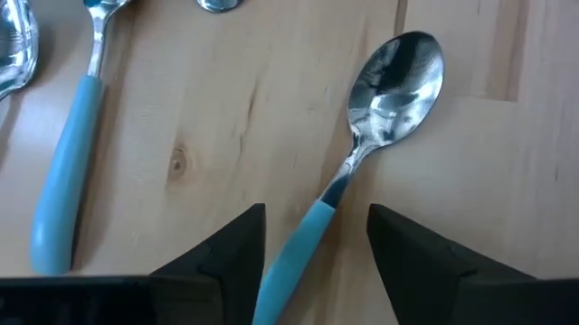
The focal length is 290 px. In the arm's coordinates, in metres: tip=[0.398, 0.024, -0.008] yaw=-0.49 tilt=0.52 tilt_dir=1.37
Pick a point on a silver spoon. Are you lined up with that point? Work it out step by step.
Silver spoon: pixel (19, 26)
Spot straight below the gripper: (319, 216)
Error right in the image ≈ -0.129 m
Error up in the image ≈ 0.083 m
Image right, in the arm's axes = (cos(yaw), sin(yaw)) = (cos(-0.49), sin(-0.49)) = (0.882, -0.471)
Image up, in the arm's axes = (-sin(yaw), cos(yaw)) = (0.471, 0.882)
Move = error right × image right + error up × image up = -0.129 × (0.882, -0.471) + 0.083 × (0.471, 0.882) = (-0.075, 0.134) m
New position = tip + move = (0.398, 0.024) + (-0.075, 0.134) = (0.323, 0.158) m
Length of the move = √((-0.075)² + 0.134²) = 0.154 m
Lined up (within 0.02 m)? 0.154 ≥ 0.02, so no
